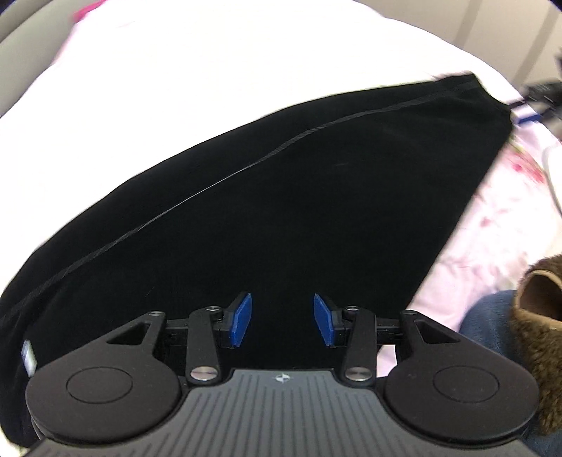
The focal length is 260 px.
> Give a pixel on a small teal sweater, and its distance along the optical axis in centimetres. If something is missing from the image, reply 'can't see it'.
can't see it
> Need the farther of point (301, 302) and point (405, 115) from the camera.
point (405, 115)
